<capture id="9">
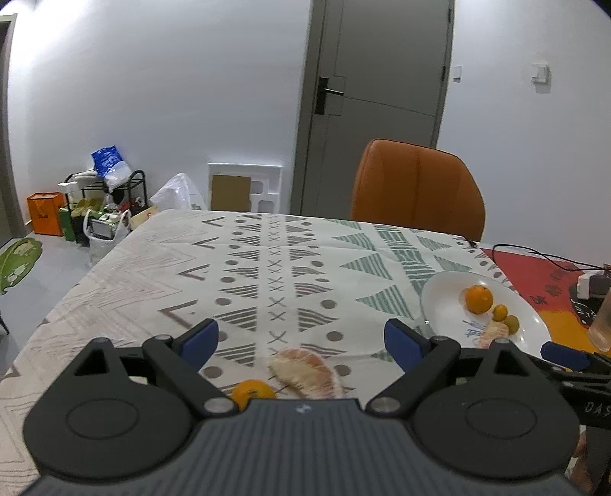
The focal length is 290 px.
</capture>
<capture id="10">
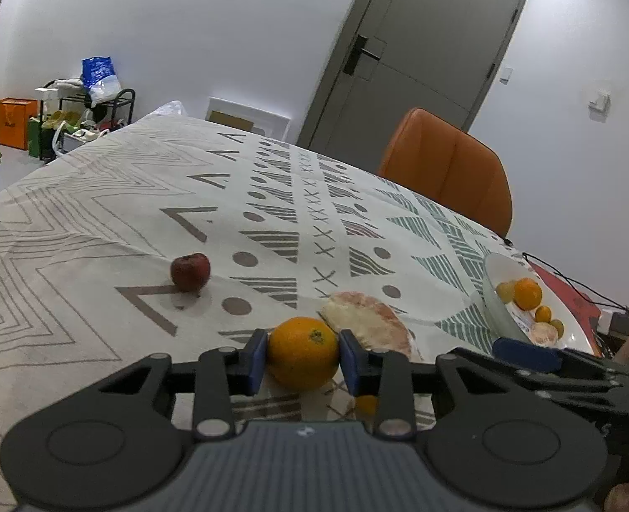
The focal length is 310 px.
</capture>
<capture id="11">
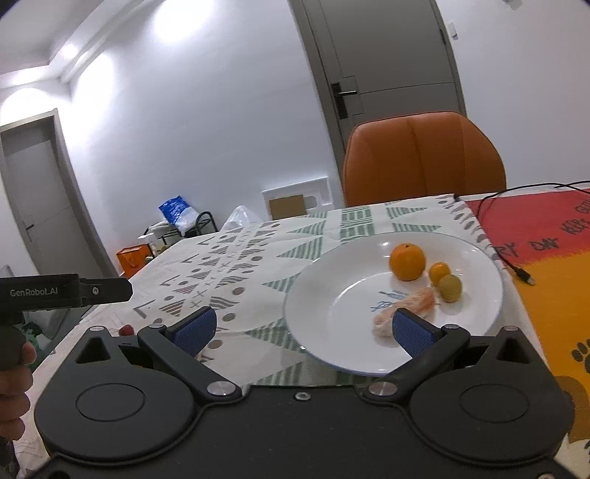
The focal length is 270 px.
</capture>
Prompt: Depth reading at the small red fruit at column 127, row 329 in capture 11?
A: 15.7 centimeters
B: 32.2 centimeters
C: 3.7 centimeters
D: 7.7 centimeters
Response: B

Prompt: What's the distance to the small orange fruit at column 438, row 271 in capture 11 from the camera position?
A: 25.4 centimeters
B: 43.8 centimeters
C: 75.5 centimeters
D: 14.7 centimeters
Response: A

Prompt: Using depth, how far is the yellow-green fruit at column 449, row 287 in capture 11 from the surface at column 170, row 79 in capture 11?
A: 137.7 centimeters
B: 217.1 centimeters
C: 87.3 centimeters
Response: B

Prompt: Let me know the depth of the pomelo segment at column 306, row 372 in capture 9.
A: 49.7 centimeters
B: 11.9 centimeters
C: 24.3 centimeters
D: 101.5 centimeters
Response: C

